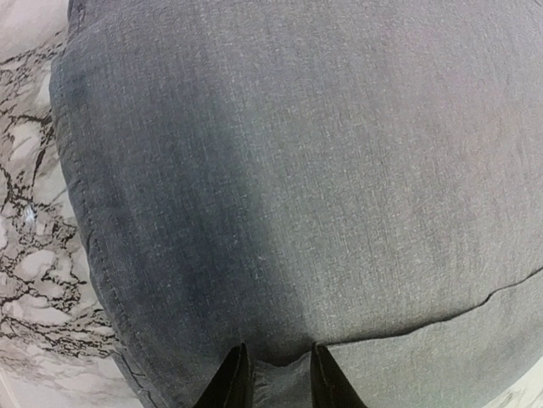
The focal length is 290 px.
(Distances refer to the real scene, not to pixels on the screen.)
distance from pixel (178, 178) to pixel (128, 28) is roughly 6 cm
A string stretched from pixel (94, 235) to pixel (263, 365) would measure 8 cm.
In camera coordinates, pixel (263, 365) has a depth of 10 cm.
